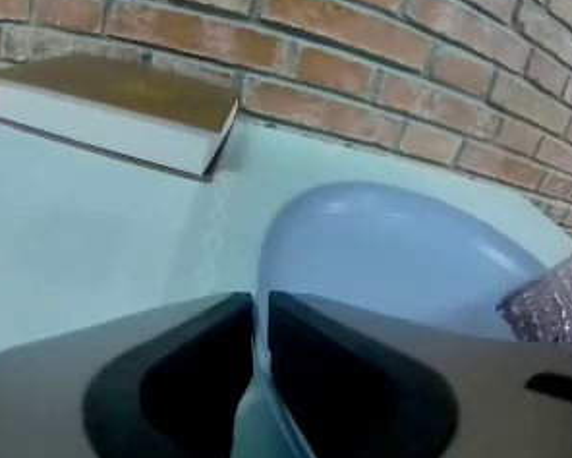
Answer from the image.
(1) Need the closer of the blue plate at column 416, row 254 and the spot at pixel column 397, row 4 to the camera.
Solution: The blue plate at column 416, row 254.
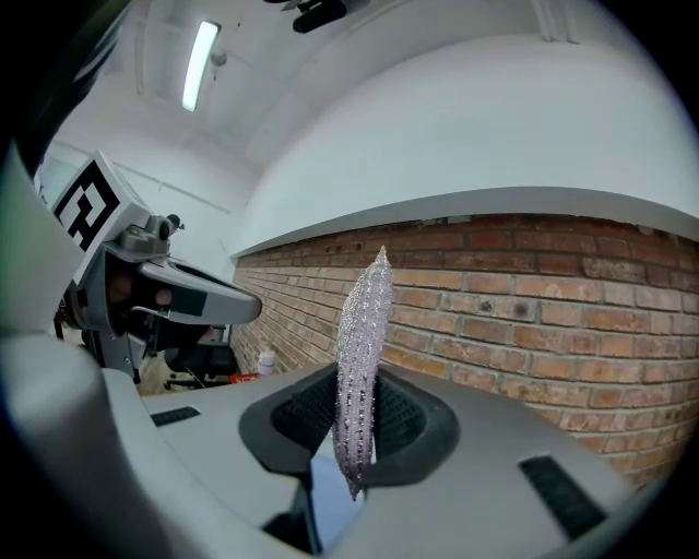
(2) Need the closer of the spot at pixel column 259, row 202 and the silvery scrubber at column 360, row 359 to the camera.
Solution: The silvery scrubber at column 360, row 359.
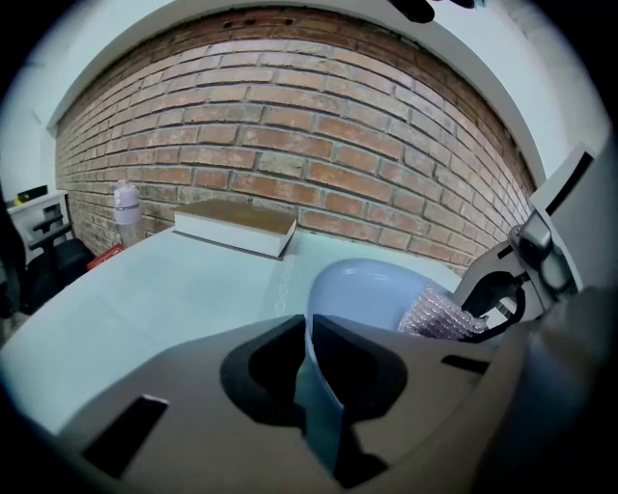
(3) Need the closer of the closed book at column 237, row 223 and the brick wall at column 319, row 126 to the camera.
Solution: The closed book.
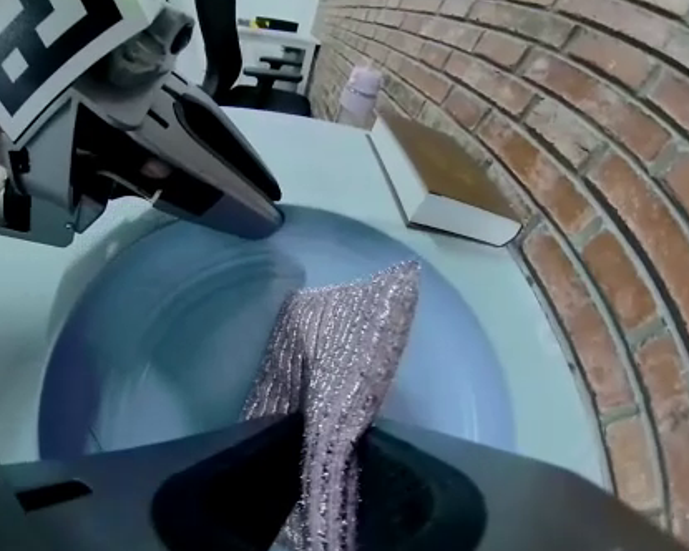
(4) Need the closer of the plate at column 153, row 346 and the spot at pixel column 359, row 156 to the camera.
Solution: The plate at column 153, row 346.
